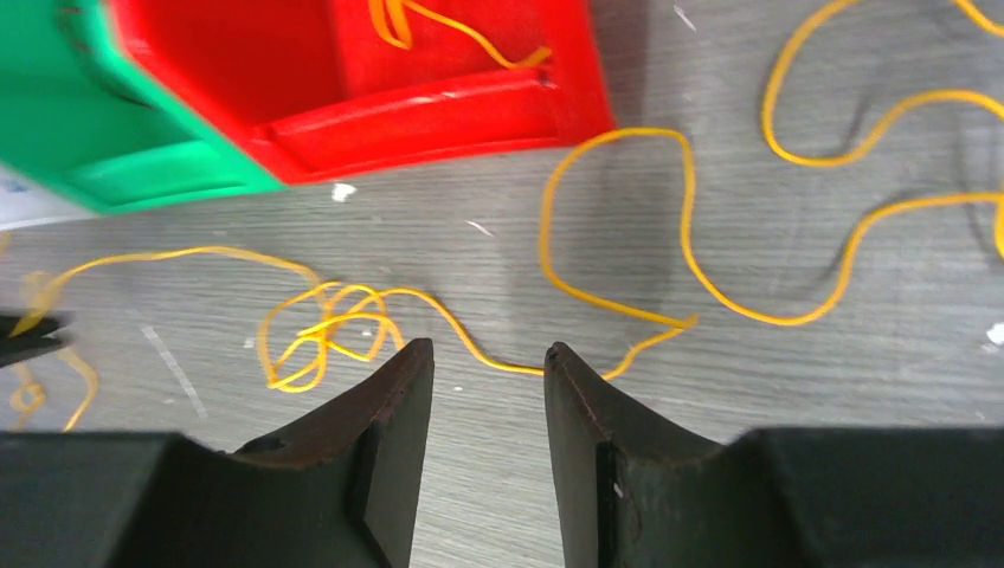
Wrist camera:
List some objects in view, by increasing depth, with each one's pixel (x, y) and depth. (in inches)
- red plastic bin: [309, 89], 7.2 in
- green plastic bin: [78, 118], 8.7 in
- yellow string: [25, 400], 15.4 in

